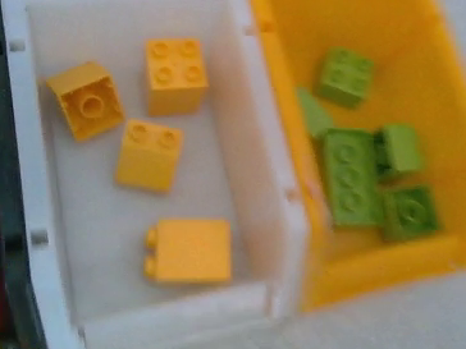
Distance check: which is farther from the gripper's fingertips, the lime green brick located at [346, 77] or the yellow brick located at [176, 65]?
The lime green brick

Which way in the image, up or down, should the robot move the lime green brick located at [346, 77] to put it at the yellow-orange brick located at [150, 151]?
Down

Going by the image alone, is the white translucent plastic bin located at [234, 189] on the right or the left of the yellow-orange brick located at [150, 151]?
Right

